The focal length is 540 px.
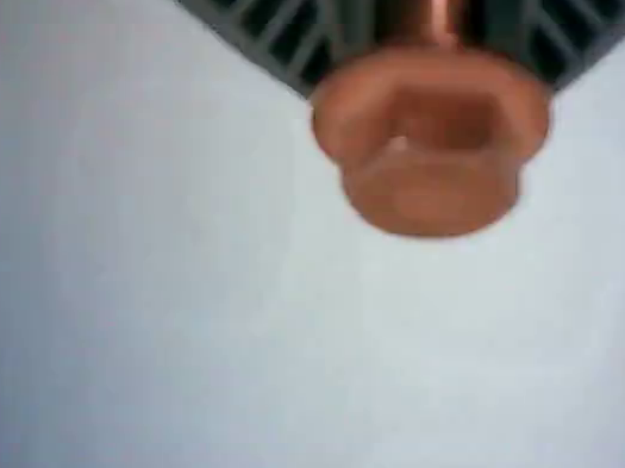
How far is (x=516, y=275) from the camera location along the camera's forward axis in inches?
10.93

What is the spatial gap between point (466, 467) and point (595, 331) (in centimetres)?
9.4

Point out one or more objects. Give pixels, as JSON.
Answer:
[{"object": "bolt", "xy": [431, 138]}]

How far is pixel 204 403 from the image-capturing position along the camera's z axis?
0.266 m

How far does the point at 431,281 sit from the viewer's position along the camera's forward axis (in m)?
0.275

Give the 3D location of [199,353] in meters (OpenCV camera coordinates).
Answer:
(-0.056, 0.059, 0.266)

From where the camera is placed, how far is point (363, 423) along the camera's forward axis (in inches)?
10.67

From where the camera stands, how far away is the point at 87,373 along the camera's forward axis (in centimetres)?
26.2

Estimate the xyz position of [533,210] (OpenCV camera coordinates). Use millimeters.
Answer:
(112, -12, 278)

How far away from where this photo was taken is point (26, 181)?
26.0cm

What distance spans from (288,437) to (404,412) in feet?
0.194

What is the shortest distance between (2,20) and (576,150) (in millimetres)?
292

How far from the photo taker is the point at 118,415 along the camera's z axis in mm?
262

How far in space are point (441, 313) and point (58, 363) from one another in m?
0.192

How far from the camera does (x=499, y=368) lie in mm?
276
